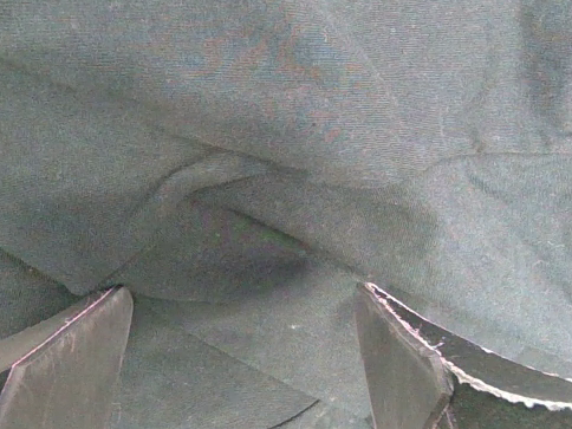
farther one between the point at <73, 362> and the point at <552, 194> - the point at <552, 194>
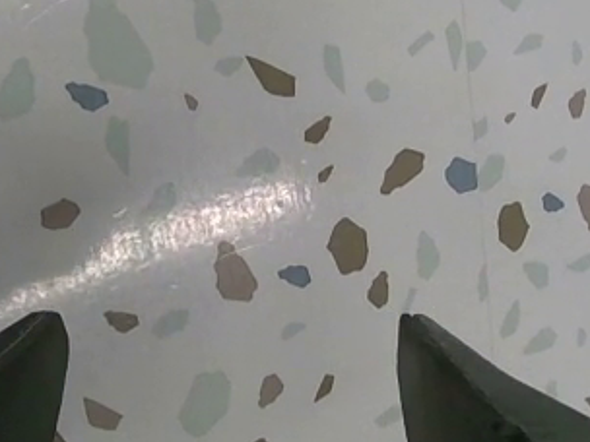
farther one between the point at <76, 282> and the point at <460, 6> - the point at <460, 6>
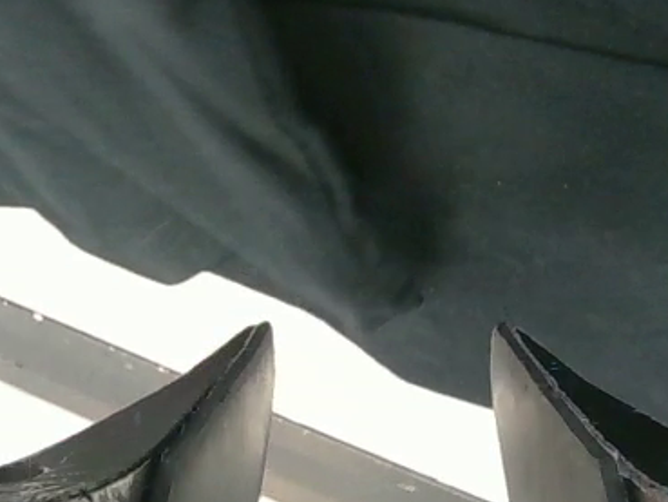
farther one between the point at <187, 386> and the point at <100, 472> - the point at <187, 386>
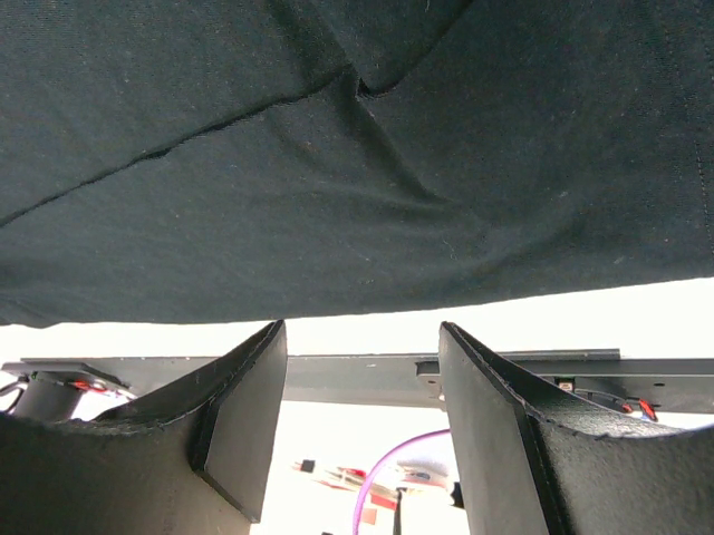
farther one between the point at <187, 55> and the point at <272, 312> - the point at <272, 312>
